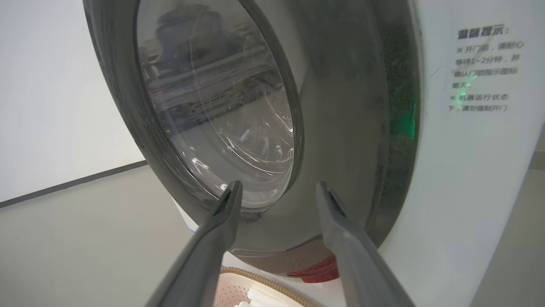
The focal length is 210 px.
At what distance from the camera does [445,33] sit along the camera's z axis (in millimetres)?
127

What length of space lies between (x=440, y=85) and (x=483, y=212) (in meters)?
0.110

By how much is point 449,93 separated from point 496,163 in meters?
0.060

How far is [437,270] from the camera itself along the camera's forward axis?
0.221 metres

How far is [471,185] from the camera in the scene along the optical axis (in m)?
0.159

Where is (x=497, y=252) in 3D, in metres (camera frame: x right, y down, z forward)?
(0.199, 0.071, 0.173)

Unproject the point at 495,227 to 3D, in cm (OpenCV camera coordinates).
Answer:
(18.4, 4.6, 16.3)

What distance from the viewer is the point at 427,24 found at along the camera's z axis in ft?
0.433

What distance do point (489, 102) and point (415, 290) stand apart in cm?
23.5

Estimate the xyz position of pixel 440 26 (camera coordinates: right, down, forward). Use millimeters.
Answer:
(108, -93, 127)

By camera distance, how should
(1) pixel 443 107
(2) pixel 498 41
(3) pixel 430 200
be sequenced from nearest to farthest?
(2) pixel 498 41
(1) pixel 443 107
(3) pixel 430 200

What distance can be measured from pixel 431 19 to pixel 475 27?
0.086 ft

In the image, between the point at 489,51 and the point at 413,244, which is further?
the point at 413,244

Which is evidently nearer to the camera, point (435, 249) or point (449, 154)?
point (449, 154)

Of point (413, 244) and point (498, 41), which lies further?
point (413, 244)

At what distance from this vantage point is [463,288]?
0.702ft

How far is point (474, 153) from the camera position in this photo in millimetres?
146

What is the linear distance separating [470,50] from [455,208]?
12.5 cm

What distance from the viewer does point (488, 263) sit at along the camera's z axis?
183mm

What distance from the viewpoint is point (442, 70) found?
137 mm

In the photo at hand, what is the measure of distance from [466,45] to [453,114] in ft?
0.145

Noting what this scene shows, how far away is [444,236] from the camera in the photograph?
195 millimetres

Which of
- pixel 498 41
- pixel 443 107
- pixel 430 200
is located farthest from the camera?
pixel 430 200
